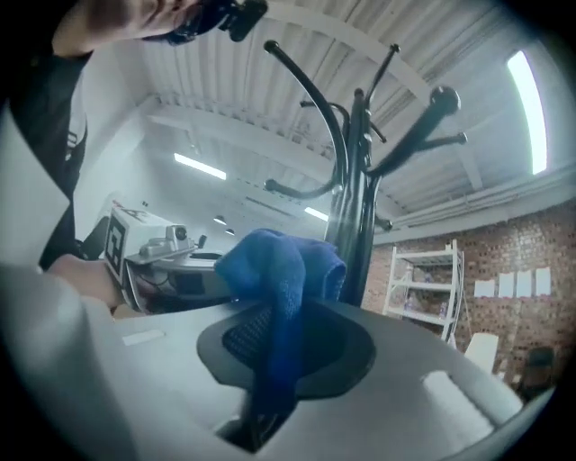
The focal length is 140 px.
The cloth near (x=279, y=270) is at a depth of 94 millimetres.
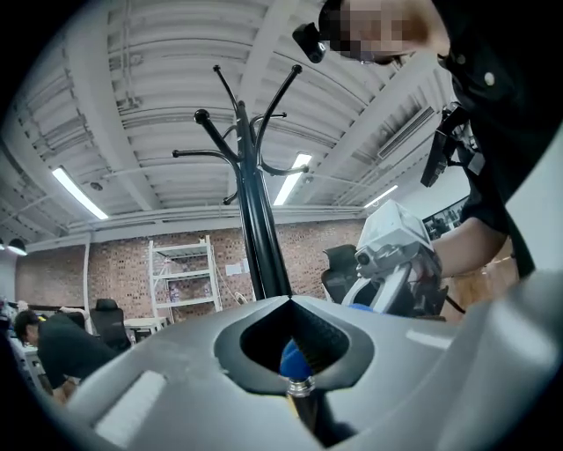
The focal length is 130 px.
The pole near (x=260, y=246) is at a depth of 178 millimetres.
